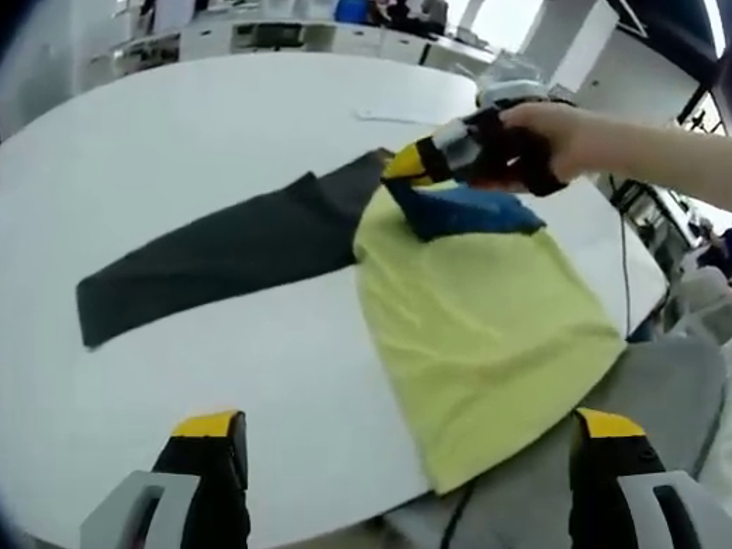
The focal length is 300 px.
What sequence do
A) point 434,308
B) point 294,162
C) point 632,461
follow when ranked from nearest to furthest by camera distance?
1. point 632,461
2. point 434,308
3. point 294,162

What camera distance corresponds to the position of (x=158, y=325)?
22.2cm

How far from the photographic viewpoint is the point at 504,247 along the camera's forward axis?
38.0 cm

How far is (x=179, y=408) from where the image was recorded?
187mm

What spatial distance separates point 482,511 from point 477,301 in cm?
21.8

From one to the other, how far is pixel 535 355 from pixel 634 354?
0.221 m

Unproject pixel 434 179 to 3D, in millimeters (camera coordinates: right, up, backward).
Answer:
(67, 98, -289)

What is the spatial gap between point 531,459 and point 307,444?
208mm

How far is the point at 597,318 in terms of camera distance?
336 mm

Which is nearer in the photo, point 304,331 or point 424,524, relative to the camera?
point 424,524

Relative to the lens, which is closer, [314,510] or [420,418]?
[314,510]

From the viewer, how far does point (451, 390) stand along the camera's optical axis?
0.785ft

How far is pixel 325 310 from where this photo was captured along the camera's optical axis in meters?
0.271

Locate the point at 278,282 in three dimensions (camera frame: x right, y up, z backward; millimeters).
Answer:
(-84, -7, -277)

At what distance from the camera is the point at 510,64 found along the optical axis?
22.4 cm

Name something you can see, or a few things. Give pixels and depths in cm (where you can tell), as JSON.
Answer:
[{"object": "white table", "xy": [154, 141]}, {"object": "garment", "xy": [486, 317], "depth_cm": 29.9}]

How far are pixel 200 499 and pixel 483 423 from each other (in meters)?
0.241

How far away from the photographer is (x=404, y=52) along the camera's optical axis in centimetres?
201.9
